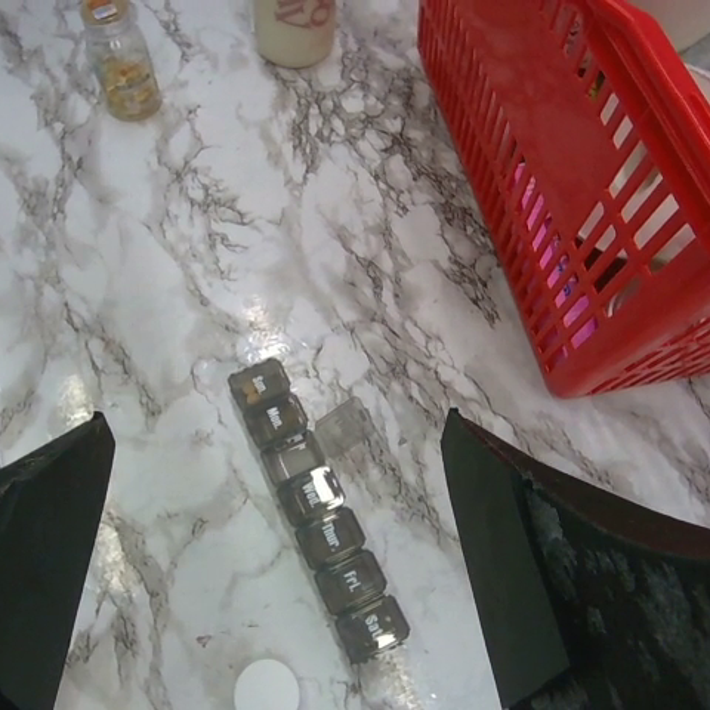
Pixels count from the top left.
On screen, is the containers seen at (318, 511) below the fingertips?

yes

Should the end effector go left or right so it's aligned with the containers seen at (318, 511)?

right

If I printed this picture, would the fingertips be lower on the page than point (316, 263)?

yes

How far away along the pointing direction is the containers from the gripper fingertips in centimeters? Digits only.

8

